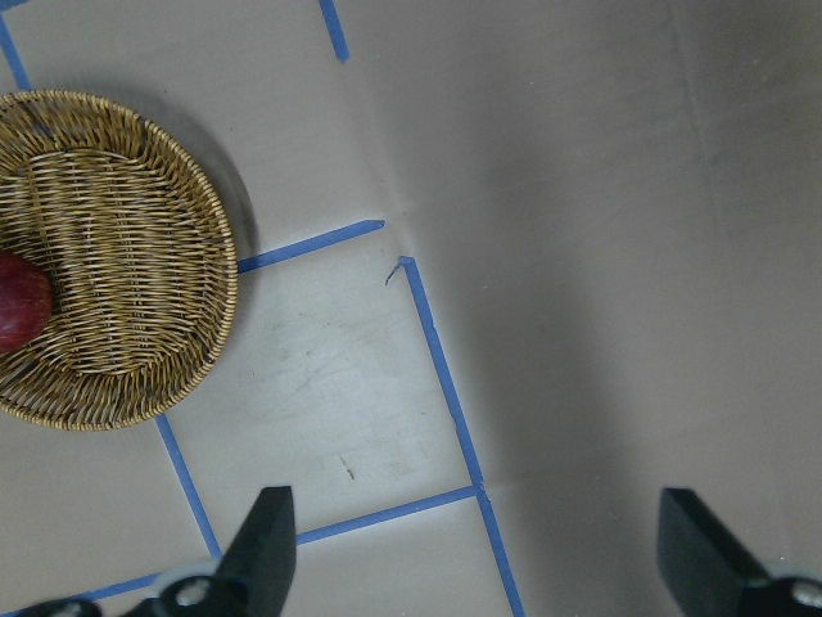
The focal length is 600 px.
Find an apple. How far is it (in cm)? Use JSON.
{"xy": [23, 283], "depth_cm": 43.4}
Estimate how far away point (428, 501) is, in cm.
51.1
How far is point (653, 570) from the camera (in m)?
0.52
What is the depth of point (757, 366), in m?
0.48
